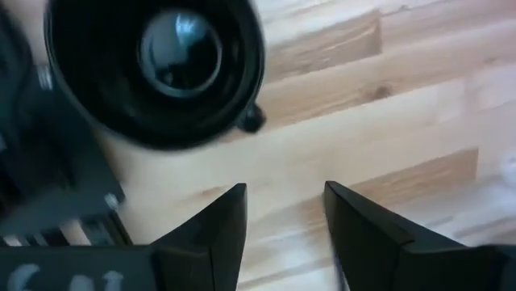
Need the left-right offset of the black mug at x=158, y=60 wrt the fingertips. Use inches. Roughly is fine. 4 inches to the left
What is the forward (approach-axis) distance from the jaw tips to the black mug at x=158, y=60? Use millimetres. approx. 124 millimetres
